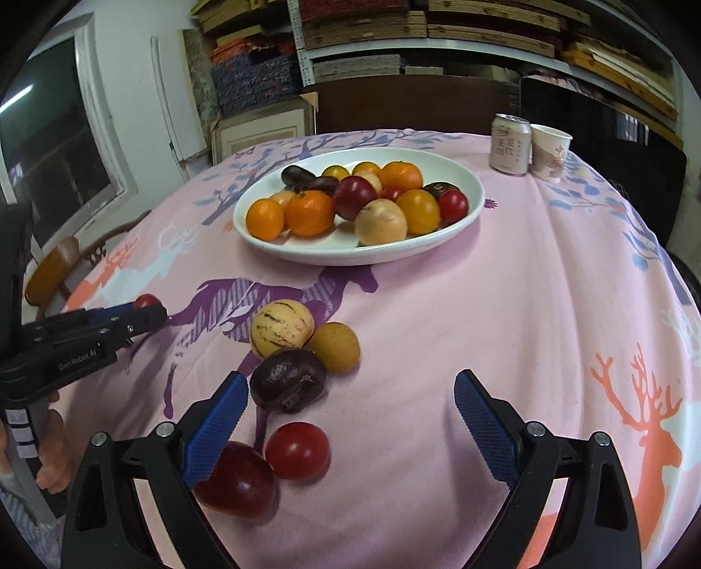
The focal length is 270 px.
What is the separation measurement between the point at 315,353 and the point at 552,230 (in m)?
0.265

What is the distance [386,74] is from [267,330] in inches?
48.29

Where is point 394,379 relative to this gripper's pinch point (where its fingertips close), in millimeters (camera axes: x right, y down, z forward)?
(23, 9, 18)

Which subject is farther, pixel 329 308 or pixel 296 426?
pixel 329 308

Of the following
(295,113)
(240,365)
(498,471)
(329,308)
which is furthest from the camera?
(295,113)

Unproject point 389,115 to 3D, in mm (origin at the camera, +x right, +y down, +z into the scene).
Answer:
(155, -766, 932)

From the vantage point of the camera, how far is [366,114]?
3.136 feet

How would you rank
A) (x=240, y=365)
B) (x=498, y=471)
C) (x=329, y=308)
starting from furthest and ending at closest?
(x=329, y=308) > (x=240, y=365) > (x=498, y=471)

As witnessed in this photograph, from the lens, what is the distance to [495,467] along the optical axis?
0.221 feet

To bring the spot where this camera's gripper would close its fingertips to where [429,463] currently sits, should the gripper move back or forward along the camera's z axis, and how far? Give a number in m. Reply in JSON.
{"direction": "back", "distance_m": 0.019}

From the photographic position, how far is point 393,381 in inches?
5.78

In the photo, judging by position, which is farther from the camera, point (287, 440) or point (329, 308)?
point (329, 308)

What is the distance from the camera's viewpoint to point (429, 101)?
0.846 metres

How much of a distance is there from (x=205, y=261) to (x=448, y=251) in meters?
0.243

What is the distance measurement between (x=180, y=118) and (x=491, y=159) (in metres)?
1.493

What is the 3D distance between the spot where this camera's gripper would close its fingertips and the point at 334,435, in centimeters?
3.7

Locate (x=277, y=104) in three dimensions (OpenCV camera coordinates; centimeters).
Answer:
(-36.0, -92.6, 100.5)

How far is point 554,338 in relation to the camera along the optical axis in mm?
139

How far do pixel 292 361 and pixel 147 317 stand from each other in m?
0.123

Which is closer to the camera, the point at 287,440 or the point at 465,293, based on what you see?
the point at 287,440

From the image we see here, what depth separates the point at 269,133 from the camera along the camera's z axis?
1.083 m

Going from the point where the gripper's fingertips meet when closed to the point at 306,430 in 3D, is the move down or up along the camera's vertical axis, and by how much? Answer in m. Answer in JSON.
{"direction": "down", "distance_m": 0.023}

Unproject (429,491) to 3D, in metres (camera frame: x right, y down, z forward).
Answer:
(0.036, 0.091, 0.100)

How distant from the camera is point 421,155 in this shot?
1.012 ft

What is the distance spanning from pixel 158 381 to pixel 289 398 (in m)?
0.122

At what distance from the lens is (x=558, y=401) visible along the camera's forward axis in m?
0.110

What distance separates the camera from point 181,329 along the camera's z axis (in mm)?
195
